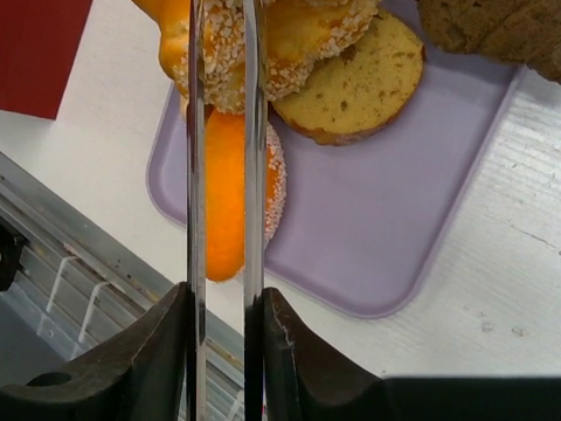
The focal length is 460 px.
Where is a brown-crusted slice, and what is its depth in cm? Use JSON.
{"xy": [358, 90], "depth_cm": 26.5}
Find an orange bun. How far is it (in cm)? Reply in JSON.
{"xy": [226, 129], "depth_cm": 27.7}
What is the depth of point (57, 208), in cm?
45.2
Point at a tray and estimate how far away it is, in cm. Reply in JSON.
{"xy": [371, 204], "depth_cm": 28.8}
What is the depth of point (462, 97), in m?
0.258
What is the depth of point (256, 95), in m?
0.143
